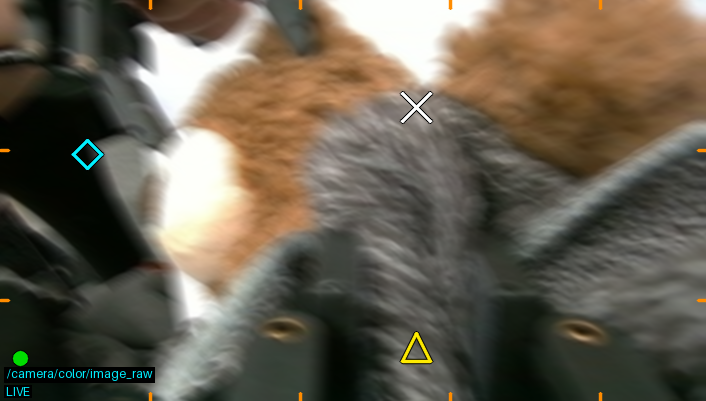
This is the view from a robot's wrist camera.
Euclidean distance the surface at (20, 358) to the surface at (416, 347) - 11 inches
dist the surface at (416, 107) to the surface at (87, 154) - 18 inches
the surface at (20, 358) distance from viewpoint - 11 inches
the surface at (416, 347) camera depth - 3 inches
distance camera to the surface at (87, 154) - 19 inches
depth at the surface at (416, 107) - 4 inches
